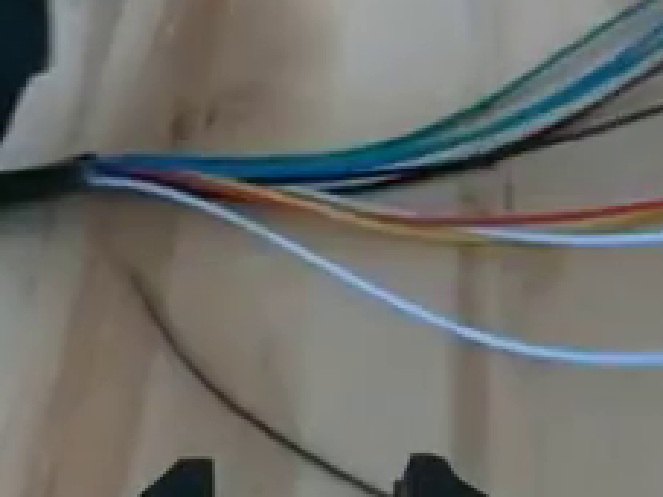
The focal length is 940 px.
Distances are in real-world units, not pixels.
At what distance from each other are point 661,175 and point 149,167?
15.6cm

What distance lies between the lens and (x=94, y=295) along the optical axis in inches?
11.06

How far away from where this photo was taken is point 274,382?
0.25 meters

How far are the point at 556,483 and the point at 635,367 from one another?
37 millimetres

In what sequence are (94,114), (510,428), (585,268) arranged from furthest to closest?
(94,114) > (585,268) > (510,428)

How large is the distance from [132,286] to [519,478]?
4.99 inches

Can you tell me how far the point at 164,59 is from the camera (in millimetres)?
360

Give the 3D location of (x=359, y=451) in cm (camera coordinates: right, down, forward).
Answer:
(0.6, 5.0, 23.0)

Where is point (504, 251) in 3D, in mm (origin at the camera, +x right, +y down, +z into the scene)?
(46, 1, 267)

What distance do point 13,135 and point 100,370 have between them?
125 millimetres

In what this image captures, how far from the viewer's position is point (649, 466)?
217 mm

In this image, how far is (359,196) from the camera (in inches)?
11.45

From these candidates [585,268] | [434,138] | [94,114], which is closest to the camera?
[585,268]

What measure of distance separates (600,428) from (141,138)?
0.603 feet

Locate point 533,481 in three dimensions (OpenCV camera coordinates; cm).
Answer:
(4.6, 5.3, 21.9)

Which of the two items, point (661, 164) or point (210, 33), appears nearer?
point (661, 164)

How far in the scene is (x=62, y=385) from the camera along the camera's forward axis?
0.26 m

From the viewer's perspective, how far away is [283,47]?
35.0cm

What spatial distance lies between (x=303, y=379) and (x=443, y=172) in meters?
0.08

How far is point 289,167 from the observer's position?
0.30 metres

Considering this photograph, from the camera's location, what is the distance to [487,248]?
0.27 metres

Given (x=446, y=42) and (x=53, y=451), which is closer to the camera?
(x=53, y=451)

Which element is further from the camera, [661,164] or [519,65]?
[519,65]
